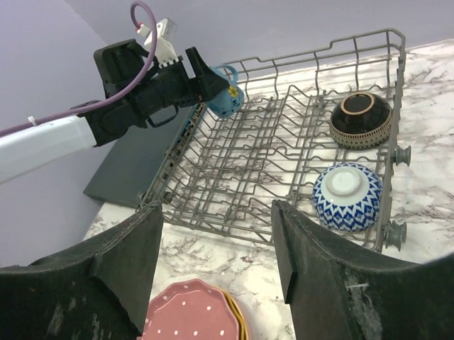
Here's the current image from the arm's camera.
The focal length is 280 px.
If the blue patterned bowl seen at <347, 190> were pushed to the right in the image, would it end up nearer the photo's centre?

No

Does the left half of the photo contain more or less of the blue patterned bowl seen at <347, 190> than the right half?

Less

